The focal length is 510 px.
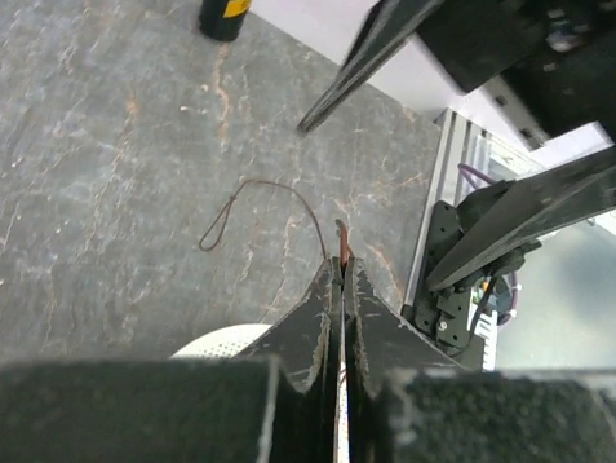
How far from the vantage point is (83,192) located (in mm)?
494

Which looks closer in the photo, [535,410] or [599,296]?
[535,410]

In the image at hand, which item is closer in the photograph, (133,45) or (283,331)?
(283,331)

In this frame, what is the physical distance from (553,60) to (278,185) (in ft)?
1.379

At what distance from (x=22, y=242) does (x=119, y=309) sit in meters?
0.099

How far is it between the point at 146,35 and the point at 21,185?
0.255 metres

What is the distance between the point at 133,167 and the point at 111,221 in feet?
0.221

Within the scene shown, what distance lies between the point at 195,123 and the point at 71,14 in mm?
192

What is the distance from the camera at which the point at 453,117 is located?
80.4 cm

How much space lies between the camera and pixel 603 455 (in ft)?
0.097

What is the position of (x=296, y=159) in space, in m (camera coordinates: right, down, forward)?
(-0.014, -0.088, 0.621)

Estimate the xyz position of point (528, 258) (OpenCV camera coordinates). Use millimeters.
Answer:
(316, 38, 703)

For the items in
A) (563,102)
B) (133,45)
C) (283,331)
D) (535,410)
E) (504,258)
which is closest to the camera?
(535,410)

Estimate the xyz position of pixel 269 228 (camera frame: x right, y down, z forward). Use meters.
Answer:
(-0.041, -0.004, 0.557)

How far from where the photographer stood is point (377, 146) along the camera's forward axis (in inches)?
27.30

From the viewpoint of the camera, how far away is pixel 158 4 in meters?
0.658

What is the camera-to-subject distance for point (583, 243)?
0.771 meters

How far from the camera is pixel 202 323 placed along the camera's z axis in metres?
0.477

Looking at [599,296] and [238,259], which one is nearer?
[238,259]

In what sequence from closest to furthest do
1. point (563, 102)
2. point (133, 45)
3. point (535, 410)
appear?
point (535, 410) → point (563, 102) → point (133, 45)

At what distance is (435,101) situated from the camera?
0.795 m

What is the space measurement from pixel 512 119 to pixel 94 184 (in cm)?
40.6

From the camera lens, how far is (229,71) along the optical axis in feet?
2.132
